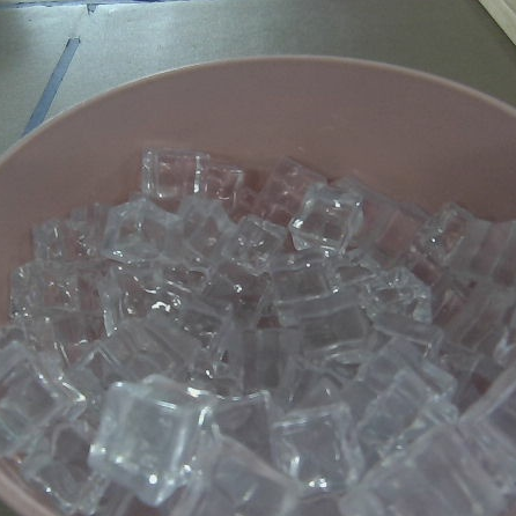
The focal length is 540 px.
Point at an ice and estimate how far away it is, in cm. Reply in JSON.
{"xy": [149, 433], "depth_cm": 13.9}
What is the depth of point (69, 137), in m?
0.21
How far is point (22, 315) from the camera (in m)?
0.18
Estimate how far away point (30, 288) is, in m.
0.19
